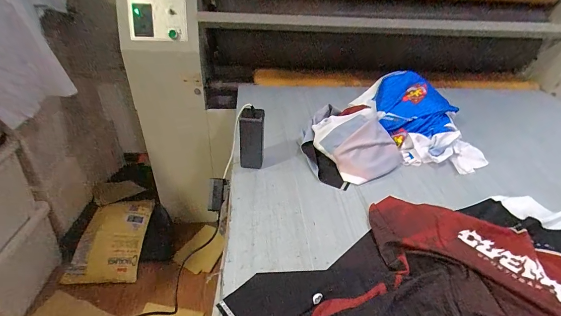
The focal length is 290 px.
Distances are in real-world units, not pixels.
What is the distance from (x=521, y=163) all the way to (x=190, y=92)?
1143 millimetres

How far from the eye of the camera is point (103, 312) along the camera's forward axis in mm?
1101

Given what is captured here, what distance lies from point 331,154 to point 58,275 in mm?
1233

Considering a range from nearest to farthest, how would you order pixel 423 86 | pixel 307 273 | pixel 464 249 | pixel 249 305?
pixel 249 305 < pixel 307 273 < pixel 464 249 < pixel 423 86

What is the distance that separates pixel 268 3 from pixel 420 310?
1.330 meters

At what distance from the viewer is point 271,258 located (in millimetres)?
478

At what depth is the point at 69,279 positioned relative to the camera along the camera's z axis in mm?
1180

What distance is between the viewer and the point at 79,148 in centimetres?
126.9

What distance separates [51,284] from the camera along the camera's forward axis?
1161mm

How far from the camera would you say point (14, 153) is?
103.3 centimetres

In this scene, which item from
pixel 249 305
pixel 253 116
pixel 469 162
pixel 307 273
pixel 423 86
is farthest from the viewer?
pixel 423 86

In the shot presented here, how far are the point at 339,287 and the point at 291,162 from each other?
32.8 centimetres

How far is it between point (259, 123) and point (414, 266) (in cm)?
38.9

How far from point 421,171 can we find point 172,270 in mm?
1077

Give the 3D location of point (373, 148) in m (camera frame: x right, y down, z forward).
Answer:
(0.224, -0.023, 0.701)

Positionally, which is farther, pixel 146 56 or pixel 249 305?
pixel 146 56

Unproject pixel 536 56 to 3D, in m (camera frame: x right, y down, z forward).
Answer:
(1.000, -0.395, 1.140)

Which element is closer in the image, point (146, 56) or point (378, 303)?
point (378, 303)

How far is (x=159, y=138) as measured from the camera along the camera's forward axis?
160.6 cm

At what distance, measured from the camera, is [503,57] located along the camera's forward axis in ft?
3.858

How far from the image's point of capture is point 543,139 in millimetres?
952

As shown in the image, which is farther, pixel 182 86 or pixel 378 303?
pixel 182 86

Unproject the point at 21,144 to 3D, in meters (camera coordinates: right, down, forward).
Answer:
(-0.930, -0.047, 1.046)
